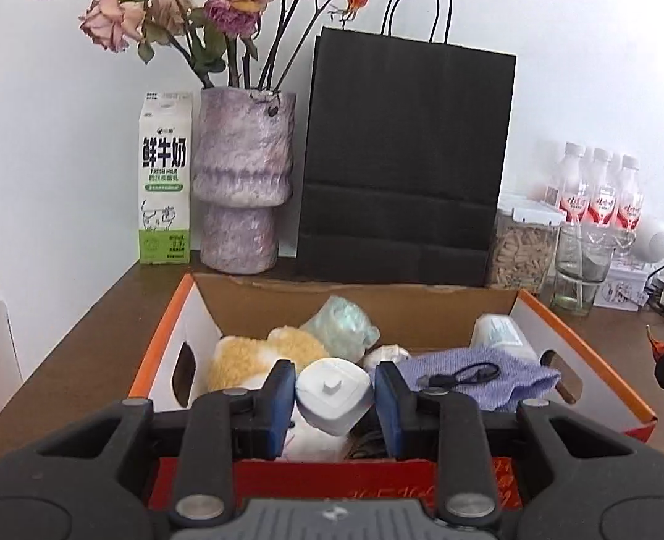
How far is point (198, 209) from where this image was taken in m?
0.619

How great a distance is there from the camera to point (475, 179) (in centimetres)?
56.2

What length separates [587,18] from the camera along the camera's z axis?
22.91 inches

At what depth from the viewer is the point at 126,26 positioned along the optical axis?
403 millimetres

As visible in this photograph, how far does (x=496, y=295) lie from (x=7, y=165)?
0.789 meters

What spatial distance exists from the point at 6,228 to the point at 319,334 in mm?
671

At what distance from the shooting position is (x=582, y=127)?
0.647 m

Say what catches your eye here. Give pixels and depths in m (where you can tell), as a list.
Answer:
- purple knitted cloth [521,380]: 0.268 m
- orange-edged cardboard box [575,333]
- yellow-and-white plush toy [242,358]: 0.310 m
- pale green crumpled wrapper [344,327]: 0.381 m

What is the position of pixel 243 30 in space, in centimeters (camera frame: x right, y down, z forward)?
(-9.6, -25.8, 44.6)

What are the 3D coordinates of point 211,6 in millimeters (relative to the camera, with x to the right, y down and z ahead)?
(-123, -266, 402)

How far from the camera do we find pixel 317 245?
0.591m

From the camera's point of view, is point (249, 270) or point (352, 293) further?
point (249, 270)

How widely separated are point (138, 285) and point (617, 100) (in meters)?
0.786

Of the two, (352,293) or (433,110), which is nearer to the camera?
(352,293)

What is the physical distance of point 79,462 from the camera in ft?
0.216

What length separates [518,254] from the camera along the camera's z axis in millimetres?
608

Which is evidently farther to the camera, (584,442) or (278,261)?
(278,261)

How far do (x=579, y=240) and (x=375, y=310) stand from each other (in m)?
0.349
